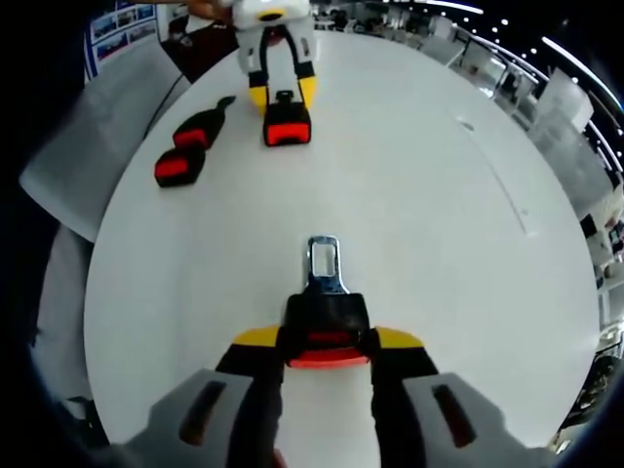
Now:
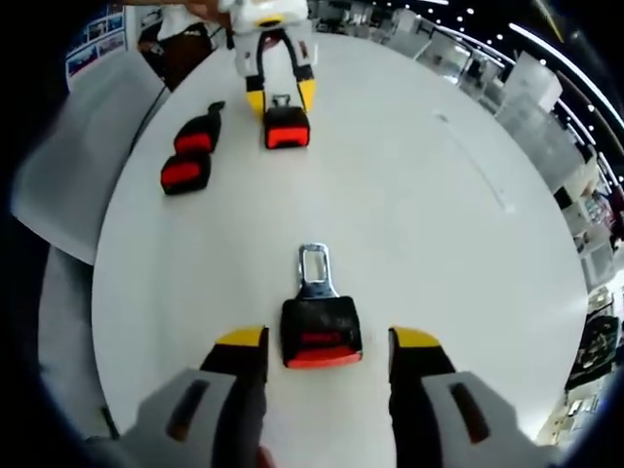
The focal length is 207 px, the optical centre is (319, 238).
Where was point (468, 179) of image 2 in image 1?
[487, 195]
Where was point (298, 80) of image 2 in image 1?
[299, 77]
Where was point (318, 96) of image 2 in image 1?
[329, 94]
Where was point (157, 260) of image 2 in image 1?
[144, 249]
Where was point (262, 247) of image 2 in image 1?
[236, 249]
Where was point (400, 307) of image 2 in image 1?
hidden
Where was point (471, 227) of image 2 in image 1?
[483, 251]
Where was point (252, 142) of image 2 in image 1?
[253, 138]
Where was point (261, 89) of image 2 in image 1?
[265, 85]
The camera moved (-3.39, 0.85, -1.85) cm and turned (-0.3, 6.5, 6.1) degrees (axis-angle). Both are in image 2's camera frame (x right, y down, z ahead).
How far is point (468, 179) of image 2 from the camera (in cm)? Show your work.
In image 1: (487, 195)
Lens distortion: too large to triangulate
Depth ≈ 25.1 cm
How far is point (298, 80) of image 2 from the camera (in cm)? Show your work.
In image 1: (299, 77)
Lens distortion: too large to triangulate
Depth ≈ 19.4 cm
